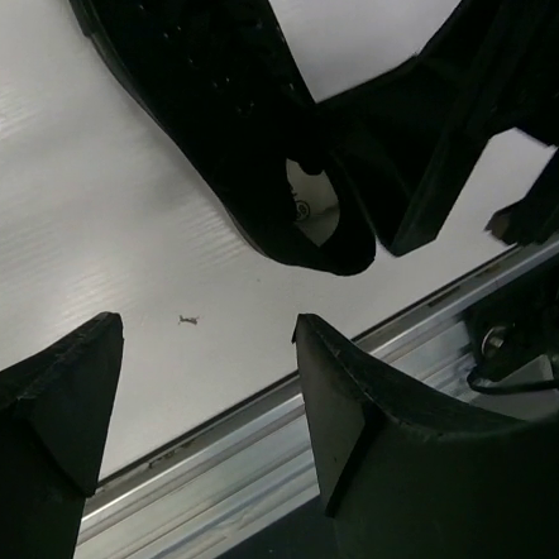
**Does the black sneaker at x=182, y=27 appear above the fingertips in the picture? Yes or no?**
Yes

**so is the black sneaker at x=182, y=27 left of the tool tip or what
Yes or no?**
Yes

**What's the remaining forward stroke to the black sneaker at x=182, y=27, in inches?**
6.6

